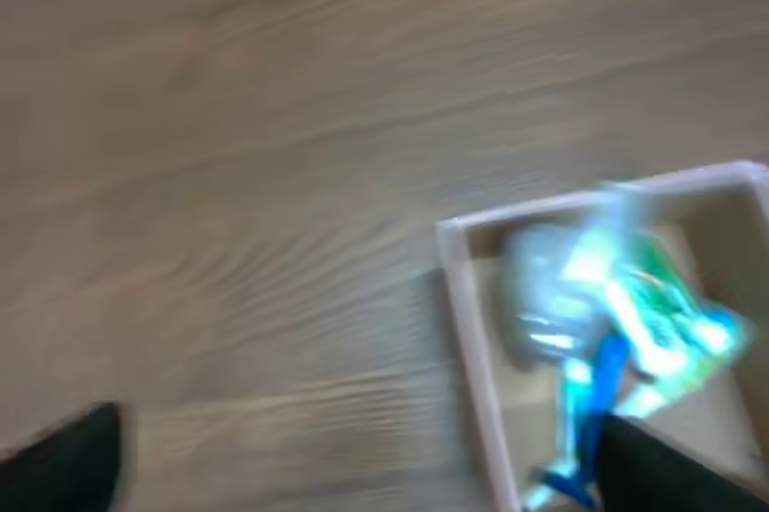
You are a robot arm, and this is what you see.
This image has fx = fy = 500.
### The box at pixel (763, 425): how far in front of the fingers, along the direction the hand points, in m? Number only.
0.171

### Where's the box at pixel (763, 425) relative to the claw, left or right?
right

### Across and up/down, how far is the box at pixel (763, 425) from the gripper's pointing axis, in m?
0.266 to the right / 0.174 down

